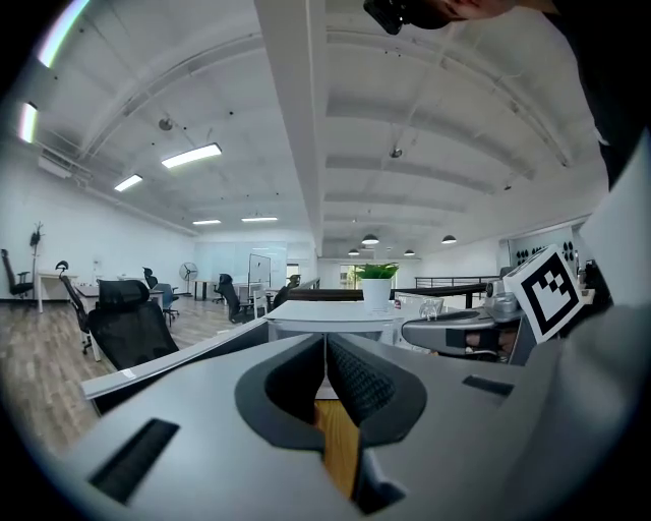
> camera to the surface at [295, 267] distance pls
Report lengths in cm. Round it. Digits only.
572
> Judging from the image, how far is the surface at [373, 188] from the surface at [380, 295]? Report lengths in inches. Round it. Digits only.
183
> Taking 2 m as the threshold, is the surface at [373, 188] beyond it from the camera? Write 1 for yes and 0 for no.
1
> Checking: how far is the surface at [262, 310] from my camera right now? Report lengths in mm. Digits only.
2399
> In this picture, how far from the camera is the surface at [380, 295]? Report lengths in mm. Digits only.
499
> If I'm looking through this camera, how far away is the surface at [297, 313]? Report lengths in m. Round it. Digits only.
0.44
